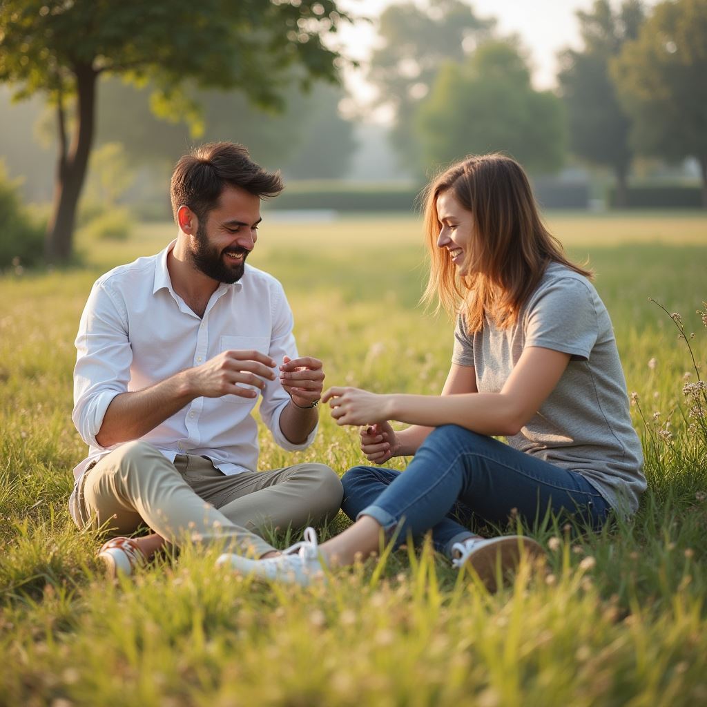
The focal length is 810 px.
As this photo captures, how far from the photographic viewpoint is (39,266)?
50.6 feet

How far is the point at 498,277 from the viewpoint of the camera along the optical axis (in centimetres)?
345

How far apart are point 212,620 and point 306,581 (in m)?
0.35

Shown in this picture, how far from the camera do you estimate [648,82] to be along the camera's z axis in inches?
1539

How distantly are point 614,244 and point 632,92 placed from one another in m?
28.0

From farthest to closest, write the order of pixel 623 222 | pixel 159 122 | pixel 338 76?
pixel 159 122 → pixel 623 222 → pixel 338 76

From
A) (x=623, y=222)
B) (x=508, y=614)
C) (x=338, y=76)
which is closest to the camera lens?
(x=508, y=614)

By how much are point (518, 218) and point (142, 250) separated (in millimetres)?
19115

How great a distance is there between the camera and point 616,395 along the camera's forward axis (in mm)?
3400

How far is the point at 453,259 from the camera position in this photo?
11.8 ft

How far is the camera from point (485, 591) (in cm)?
259

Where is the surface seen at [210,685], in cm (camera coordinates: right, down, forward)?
(-36, 83, 204)

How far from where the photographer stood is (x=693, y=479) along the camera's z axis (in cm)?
378

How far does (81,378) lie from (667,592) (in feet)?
8.26

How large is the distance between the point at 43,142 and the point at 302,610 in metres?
49.2

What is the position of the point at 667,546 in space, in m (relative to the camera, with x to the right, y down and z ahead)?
(1.07, 0.65, 2.77)

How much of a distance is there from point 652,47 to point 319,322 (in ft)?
105

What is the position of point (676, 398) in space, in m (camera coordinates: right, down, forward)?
(2.03, 0.28, 5.13)

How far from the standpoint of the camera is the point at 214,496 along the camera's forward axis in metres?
3.78

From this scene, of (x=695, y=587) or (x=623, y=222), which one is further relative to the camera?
(x=623, y=222)

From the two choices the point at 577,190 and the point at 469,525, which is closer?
the point at 469,525

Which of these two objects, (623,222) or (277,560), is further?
(623,222)

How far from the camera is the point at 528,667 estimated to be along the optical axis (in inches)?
82.8
